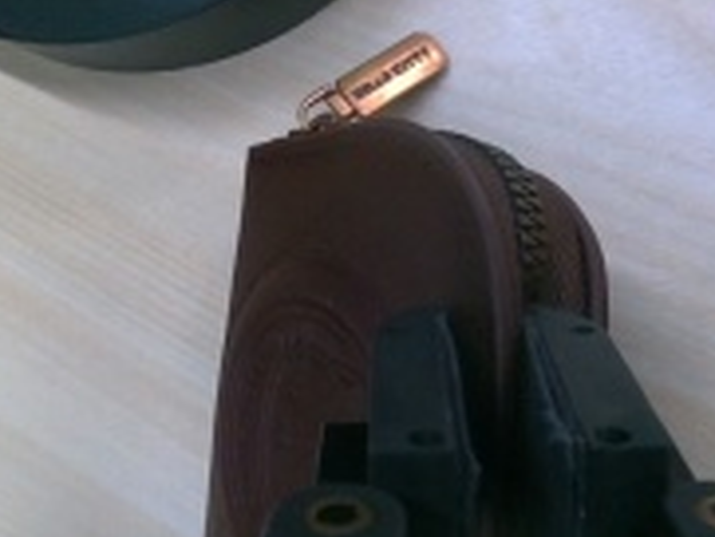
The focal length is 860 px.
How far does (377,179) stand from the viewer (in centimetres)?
13.3

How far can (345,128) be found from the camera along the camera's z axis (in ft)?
0.463

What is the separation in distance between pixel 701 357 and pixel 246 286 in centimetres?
8.8

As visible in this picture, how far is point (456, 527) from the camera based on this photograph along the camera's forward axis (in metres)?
0.075

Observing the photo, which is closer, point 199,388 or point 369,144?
point 369,144

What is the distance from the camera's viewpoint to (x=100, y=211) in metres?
0.195

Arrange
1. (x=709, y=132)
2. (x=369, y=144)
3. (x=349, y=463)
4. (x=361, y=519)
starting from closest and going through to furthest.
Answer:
1. (x=361, y=519)
2. (x=349, y=463)
3. (x=369, y=144)
4. (x=709, y=132)

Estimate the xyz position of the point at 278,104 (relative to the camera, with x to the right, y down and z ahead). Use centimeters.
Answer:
(-1.6, -3.4, 18.4)

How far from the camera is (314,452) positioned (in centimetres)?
13.6

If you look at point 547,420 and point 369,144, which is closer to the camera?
point 547,420

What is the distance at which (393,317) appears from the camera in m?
0.116

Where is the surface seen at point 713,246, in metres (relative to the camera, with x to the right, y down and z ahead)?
(0.068, -0.004, 0.162)

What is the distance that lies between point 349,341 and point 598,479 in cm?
6.4

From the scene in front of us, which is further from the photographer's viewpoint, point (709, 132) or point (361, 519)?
point (709, 132)

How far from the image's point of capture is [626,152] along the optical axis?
165 mm

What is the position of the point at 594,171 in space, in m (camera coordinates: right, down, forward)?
(0.047, -0.019, 0.167)

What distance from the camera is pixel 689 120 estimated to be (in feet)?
0.532

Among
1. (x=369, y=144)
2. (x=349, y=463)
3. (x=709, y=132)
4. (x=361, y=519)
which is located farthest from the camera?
(x=709, y=132)

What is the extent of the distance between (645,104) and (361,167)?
64 mm

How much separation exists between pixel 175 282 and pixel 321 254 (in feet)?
0.204

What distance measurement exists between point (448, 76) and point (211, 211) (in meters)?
0.058

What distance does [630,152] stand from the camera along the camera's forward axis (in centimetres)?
16.5

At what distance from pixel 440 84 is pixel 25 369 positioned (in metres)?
0.114
